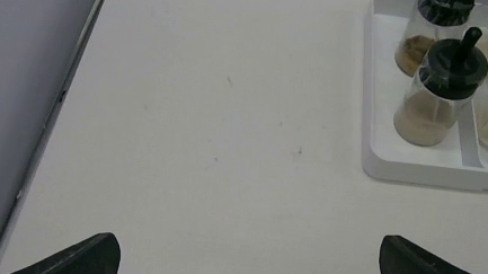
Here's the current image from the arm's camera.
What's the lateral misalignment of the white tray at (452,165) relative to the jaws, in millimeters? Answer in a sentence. Measured sideways from the fingers, the position of the white tray at (452,165) is 216 millimeters right.
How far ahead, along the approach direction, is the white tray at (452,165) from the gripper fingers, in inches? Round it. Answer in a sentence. Along the gripper's pointing direction, the white tray at (452,165) lies ahead of the fingertips by 10 inches.
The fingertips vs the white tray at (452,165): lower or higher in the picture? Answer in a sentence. The fingertips are lower in the picture.
